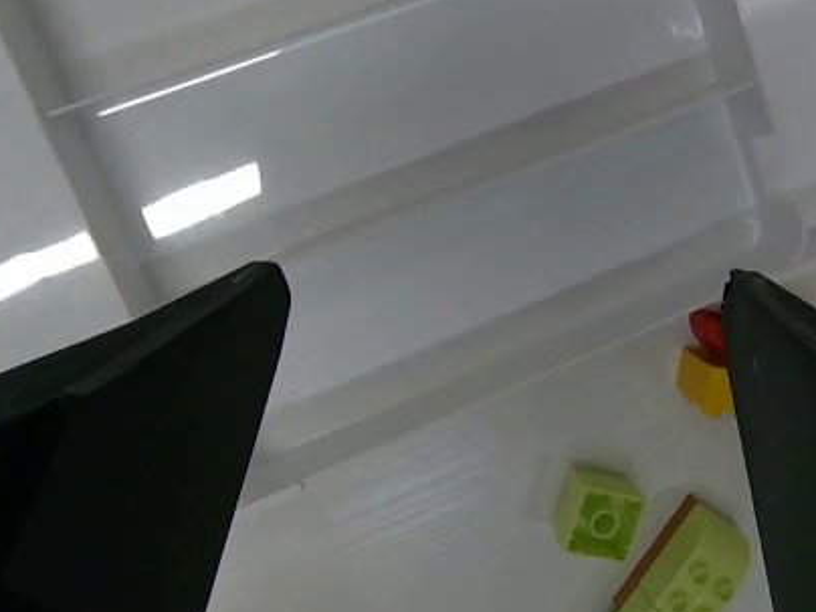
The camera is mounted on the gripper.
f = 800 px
Operator: Give the horizontal offset in the image from the fingertips to the green brick at 695,576. In inches, please. Positive means right.
Robot: 3
Operator: Would a move to the left bring the gripper in line with the light green lego at 600,505?
Robot: No.
